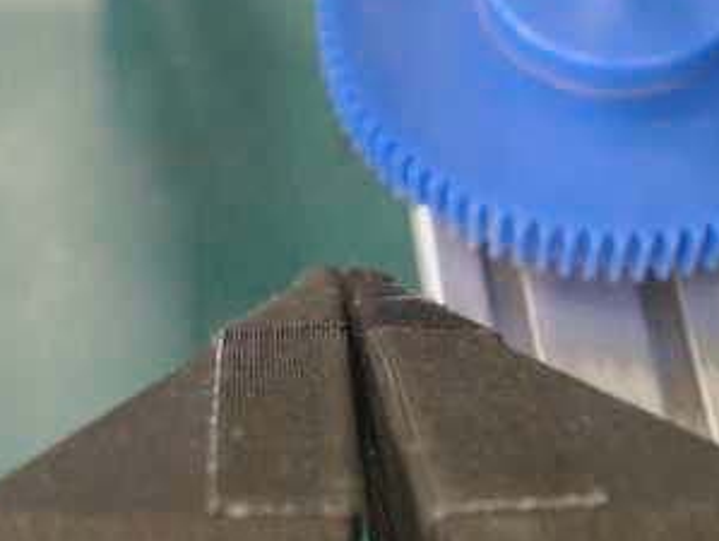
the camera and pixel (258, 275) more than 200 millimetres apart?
yes
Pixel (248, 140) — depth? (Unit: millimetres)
roughly 364 millimetres
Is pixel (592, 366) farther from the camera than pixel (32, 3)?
no
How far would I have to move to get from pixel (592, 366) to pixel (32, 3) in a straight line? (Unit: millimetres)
roughly 170 millimetres
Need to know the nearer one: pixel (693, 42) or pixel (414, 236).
pixel (693, 42)
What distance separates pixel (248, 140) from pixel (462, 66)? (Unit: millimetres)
roughly 73 millimetres
